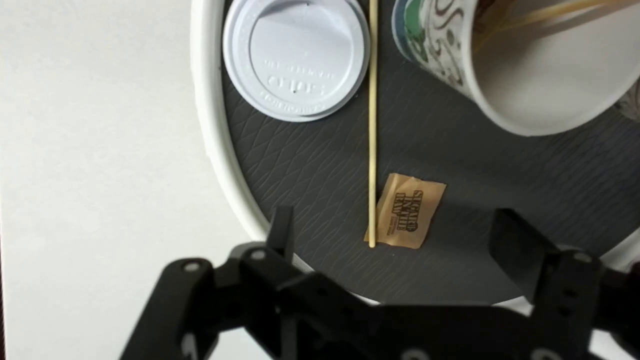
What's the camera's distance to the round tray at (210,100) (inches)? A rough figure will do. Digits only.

9

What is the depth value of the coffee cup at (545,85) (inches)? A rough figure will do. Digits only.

7

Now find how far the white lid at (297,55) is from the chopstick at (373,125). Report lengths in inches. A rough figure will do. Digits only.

3

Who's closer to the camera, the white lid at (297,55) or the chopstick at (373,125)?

white lid

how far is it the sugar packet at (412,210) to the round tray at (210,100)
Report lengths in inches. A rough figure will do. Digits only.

7

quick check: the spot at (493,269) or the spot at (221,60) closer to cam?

spot at (221,60)

